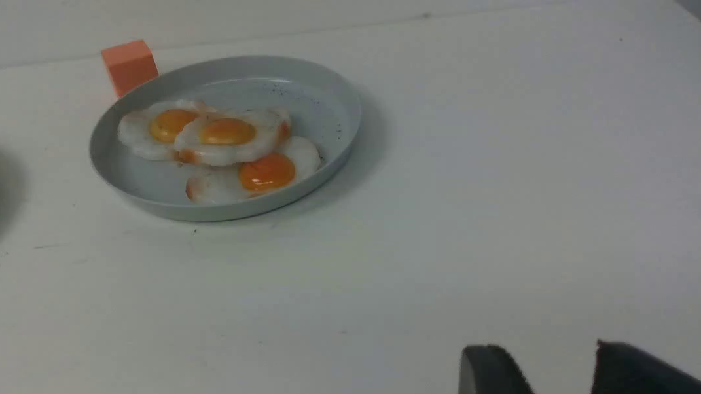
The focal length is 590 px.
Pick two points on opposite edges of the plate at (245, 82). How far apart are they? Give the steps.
Real size ~ 18.6 cm
Opposite edges: (93, 165), (360, 112)
Size in pixels = sqrt((360 - 93)**2 + (165 - 112)**2) = 272 px
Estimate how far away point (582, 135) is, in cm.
39.2
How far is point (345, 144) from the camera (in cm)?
40.3
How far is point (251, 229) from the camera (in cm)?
35.8
